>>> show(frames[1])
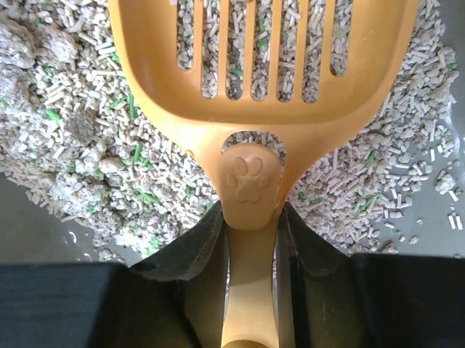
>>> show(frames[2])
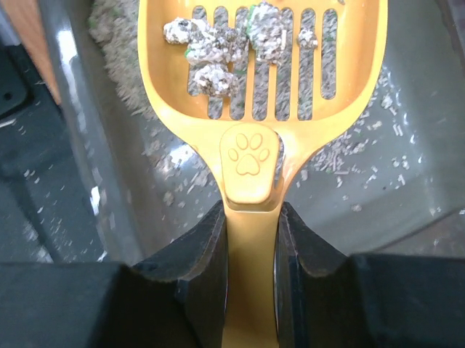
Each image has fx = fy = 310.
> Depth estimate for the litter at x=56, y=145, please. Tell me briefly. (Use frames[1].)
It's roughly 14.6 cm from the lens.
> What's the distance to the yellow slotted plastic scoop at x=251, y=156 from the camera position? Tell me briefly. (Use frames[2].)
Around 11.3 cm.
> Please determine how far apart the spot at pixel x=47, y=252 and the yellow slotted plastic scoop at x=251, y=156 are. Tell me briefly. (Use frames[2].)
~21.6 cm
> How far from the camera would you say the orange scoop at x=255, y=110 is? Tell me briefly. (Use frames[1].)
The orange scoop at x=255, y=110 sits about 14.2 cm away.
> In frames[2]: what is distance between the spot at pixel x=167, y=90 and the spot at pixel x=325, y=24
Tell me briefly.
roughly 8.0 cm
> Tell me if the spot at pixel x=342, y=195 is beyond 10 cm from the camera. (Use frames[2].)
yes
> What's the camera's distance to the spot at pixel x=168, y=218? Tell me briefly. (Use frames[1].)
That's 16.5 cm.
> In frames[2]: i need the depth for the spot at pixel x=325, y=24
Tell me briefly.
The spot at pixel x=325, y=24 sits about 14.3 cm away.
